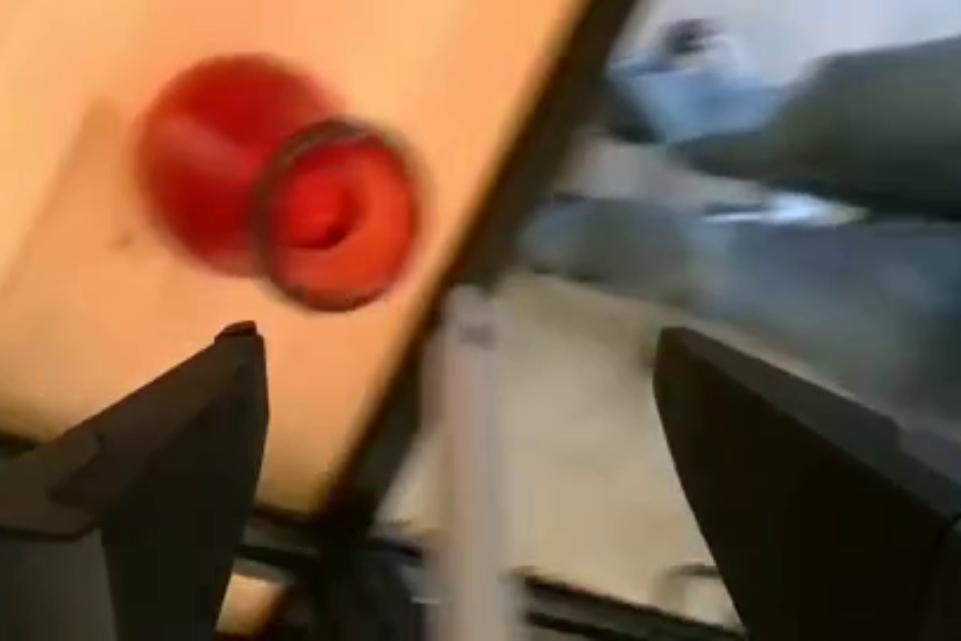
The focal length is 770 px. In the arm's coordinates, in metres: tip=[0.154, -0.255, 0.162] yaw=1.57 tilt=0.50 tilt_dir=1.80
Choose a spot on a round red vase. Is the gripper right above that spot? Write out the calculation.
Round red vase: at (279, 182)
Going straight down, the gripper lands at: (280, 239)
Offset right in the image ~ 0.000 m
Offset up in the image ~ 0.013 m
Image right, in the arm's axes = (cos(yaw), sin(yaw)) = (cos(1.57), sin(1.57)) = (0.001, 1.000)
Image up, in the arm's axes = (-sin(yaw), cos(yaw)) = (-1.000, 0.001)
Move = offset right * image right + offset up * image up = 0.000 * (0.001, 1.000) + 0.013 * (-1.000, 0.001) = (-0.013, 0.000) m
Target = tip + move = (0.154, -0.255) + (-0.013, 0.000) = (0.141, -0.255) m
Distance to move = sqrt((-0.013)**2 + 0.000**2) = 0.013 m
Lined up (within 0.02 m)? 0.013 < 0.02, so yes
